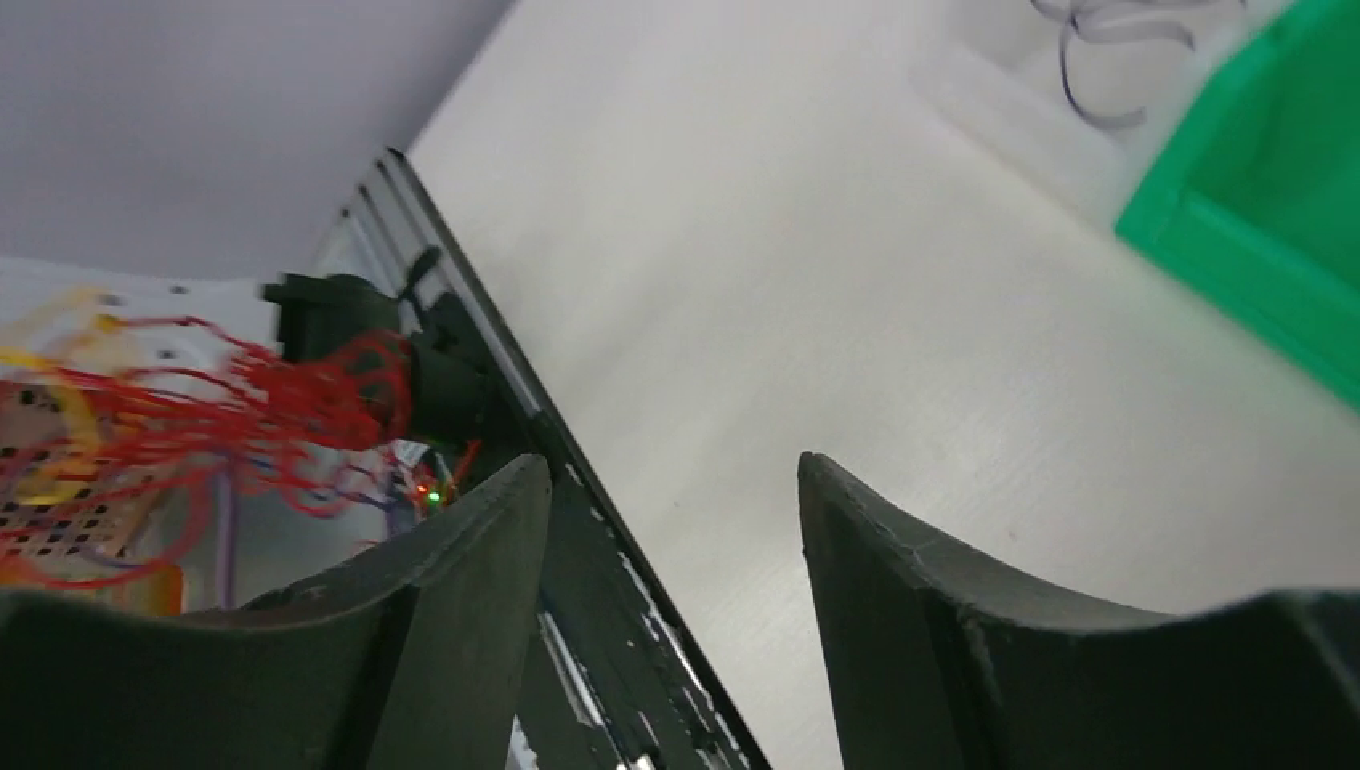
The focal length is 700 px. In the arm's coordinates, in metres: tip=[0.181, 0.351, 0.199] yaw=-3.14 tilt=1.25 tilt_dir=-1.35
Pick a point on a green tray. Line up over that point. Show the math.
Green tray: pixel (1258, 175)
Going straight down, the gripper lands at: (917, 535)
Gap right in the image ~ 0.143 m
Gap up in the image ~ 0.129 m
Image right, in the arm's axes = (cos(yaw), sin(yaw)) = (cos(-3.14), sin(-3.14)) = (-1.000, -0.002)
Image up, in the arm's axes = (-sin(yaw), cos(yaw)) = (0.002, -1.000)
Move = gap right * image right + gap up * image up = 0.143 * (-1.000, -0.002) + 0.129 * (0.002, -1.000) = (-0.143, -0.129) m
Goal = tip + move = (0.181, 0.351) + (-0.143, -0.129) = (0.038, 0.222) m
Distance to move = sqrt((-0.143)**2 + (-0.129)**2) = 0.193 m
Lined up already (within 0.02 m)? 0.193 >= 0.02, so no
